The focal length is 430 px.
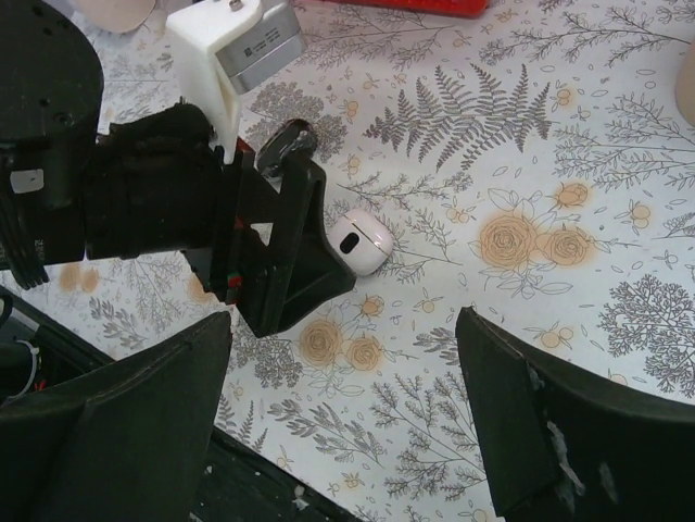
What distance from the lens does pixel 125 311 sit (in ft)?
1.53

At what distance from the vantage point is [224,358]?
14.0cm

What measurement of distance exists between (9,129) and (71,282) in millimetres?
473

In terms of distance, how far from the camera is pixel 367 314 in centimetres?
35.3

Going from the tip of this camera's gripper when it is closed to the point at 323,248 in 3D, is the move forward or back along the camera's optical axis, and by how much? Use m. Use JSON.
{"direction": "forward", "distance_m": 0.092}

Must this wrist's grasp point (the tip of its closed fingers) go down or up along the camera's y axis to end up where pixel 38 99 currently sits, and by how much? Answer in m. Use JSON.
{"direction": "up", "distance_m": 0.067}

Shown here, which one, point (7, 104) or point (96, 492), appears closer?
point (96, 492)

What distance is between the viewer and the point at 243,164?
0.21 m

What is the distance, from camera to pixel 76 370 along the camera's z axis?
472 millimetres

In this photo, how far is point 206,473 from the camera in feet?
1.25

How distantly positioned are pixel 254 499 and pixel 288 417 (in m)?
0.07

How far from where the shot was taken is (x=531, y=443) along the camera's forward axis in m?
0.09

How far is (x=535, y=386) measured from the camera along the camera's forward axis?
0.285 ft

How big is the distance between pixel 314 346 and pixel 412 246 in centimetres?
11.9

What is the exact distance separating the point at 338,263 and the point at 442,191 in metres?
0.13

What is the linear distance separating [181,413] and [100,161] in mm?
136

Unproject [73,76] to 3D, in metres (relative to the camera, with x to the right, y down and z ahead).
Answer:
(-0.084, -0.058, 0.129)

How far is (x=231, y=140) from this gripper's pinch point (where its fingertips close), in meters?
0.11

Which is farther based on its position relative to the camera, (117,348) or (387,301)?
(117,348)

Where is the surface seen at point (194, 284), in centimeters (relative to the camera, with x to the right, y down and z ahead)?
(-15.7, 1.9, 43.6)

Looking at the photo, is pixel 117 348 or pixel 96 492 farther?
pixel 117 348

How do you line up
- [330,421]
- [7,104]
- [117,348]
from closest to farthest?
[7,104] < [330,421] < [117,348]

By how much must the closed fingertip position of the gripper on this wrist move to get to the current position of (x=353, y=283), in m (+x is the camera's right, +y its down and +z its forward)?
(0.005, -0.007, 0.138)

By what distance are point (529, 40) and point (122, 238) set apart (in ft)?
1.13

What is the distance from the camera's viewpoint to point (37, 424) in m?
0.06

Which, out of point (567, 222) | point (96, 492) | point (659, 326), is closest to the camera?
point (96, 492)

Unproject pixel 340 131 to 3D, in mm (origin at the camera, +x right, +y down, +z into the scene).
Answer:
(-7, -128, 406)
